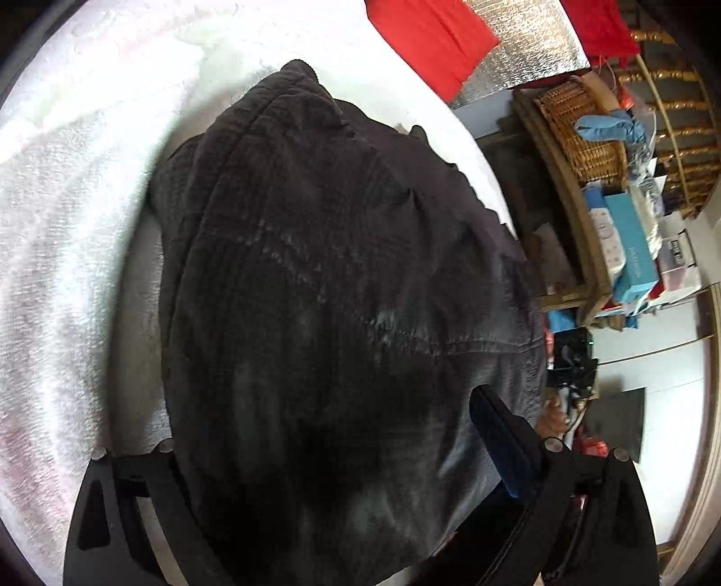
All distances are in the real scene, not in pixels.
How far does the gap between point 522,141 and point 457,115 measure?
0.302 m

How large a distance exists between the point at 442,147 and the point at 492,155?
0.898 meters

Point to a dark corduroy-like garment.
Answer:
(325, 293)

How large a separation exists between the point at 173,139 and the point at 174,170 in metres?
0.036

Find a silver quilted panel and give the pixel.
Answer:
(532, 49)

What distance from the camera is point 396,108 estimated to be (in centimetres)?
29.1

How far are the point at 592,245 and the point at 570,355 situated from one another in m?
0.449

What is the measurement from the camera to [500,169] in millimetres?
979

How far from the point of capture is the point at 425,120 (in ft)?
1.149

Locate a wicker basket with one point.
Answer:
(592,159)

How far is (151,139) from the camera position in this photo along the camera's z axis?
0.270 ft

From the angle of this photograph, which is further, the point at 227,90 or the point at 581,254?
the point at 581,254

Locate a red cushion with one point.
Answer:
[428, 35]

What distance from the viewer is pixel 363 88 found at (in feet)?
0.811

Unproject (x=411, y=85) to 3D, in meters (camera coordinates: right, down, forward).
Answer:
(0.093, -0.395, 0.364)

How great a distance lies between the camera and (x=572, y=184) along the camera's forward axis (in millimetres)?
562

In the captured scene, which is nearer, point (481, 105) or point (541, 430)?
point (541, 430)

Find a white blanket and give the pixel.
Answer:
[67, 225]

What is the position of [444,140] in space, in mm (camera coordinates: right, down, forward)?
(143, -280, 383)

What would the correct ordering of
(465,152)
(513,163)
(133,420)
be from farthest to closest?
1. (513,163)
2. (465,152)
3. (133,420)

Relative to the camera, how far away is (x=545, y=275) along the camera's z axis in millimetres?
828

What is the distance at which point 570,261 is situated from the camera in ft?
2.482
